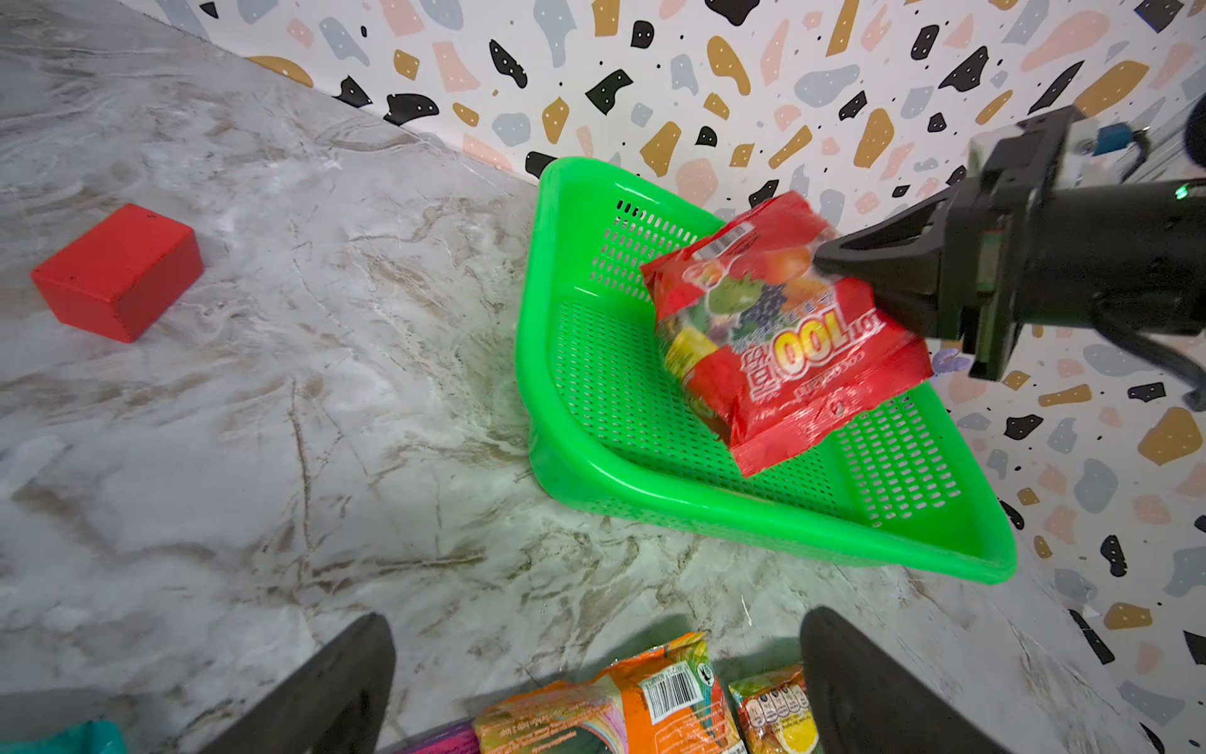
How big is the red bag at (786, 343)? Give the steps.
True span ≈ 14.2 cm
Opposite edges: (720, 231), (836, 427)
Span in pixels = √((836 - 720)² + (427 - 231)²) = 228 px
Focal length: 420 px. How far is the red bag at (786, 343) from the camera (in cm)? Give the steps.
Distance from the camera = focal length × true span / span in pixels = 420 × 14.2 / 228 = 26.2 cm
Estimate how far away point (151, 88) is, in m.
0.290
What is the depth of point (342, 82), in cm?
39.1
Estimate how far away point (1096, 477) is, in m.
0.519
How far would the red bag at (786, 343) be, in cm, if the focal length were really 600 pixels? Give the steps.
Distance from the camera = focal length × true span / span in pixels = 600 × 14.2 / 228 = 37.4 cm
